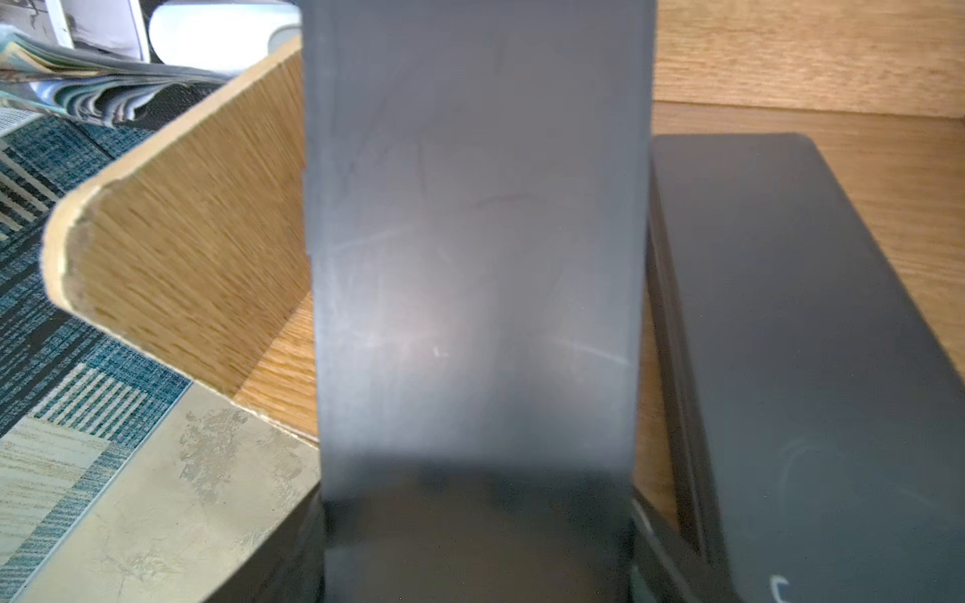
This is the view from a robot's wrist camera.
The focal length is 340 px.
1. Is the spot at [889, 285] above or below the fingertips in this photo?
The spot at [889, 285] appears above the fingertips in the photo.
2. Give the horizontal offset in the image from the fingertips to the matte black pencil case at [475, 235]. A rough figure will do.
Left by 1 millimetre.
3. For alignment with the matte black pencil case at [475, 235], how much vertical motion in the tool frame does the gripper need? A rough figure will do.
Up by 69 millimetres.
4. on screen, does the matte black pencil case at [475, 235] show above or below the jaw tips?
The matte black pencil case at [475, 235] appears above the jaw tips in the shot.
